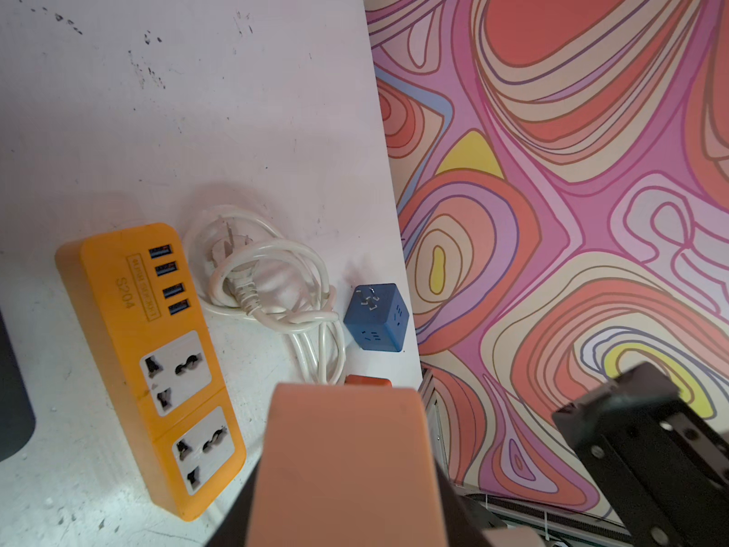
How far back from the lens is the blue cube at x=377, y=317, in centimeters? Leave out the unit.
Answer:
37.7
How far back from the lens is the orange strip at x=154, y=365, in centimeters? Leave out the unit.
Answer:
16.7
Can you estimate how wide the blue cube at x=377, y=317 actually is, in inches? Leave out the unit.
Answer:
3.3
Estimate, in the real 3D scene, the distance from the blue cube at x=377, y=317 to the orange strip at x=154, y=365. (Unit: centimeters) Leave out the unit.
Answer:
25.5
